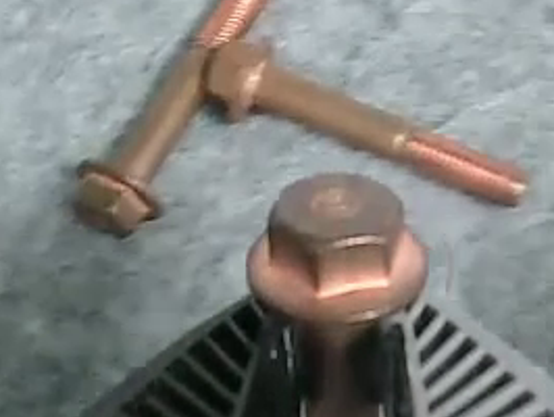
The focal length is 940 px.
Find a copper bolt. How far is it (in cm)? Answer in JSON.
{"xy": [246, 82], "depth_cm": 21.2}
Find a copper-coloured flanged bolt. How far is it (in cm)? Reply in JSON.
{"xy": [338, 261], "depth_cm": 11.5}
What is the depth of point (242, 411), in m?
0.106
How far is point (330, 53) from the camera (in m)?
0.230
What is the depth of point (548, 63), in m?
0.230
